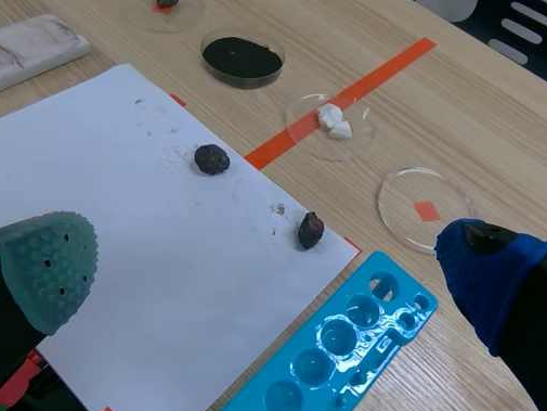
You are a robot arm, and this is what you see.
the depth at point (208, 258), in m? 0.328 m
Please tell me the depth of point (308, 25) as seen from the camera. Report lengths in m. 0.520 m
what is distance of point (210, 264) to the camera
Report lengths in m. 0.325 m
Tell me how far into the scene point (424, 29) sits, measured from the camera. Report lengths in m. 0.551 m
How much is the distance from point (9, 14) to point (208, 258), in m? 0.350 m
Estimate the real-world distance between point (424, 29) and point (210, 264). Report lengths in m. 0.433 m
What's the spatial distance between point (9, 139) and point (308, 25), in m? 0.343 m
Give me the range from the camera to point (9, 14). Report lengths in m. 0.462 m
